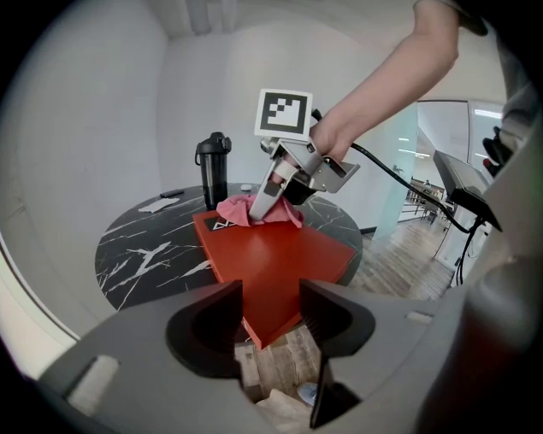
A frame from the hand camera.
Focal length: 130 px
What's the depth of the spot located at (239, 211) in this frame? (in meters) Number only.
0.197

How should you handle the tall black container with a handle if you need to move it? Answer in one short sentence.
Grip it firmly by its body or handle and keep it upright in case there is liquid inside.

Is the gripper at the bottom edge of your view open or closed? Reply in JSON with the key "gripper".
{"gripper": "open"}

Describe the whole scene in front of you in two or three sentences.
A round table with a black marbled top stands near pale walls, with a large red board and a tall black container on it. A person's arm reaches in from the right, working a hand-held device with a black-and-white square marker over a bunched pink fabric. Beyond the table there is a wood-look floor and a glass doorway on the right.

